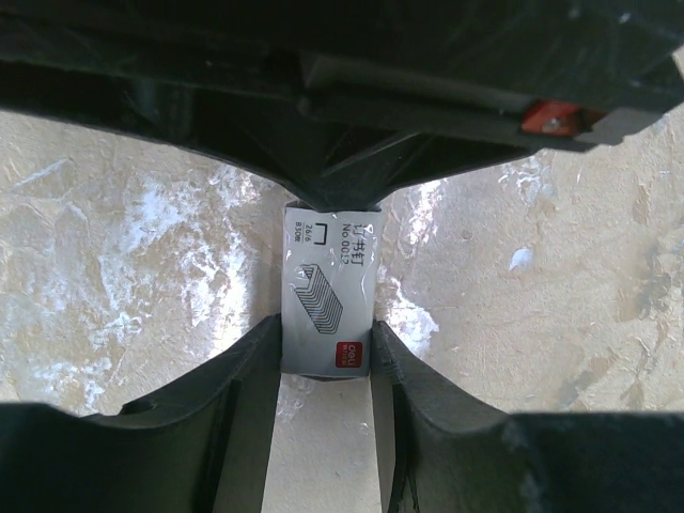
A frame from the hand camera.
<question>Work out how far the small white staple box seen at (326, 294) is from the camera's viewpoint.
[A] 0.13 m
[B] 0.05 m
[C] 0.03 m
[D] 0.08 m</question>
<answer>A</answer>
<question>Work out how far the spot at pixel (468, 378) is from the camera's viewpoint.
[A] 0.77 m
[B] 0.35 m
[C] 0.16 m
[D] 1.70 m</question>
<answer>C</answer>
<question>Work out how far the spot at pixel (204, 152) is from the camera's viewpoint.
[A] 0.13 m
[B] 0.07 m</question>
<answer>B</answer>
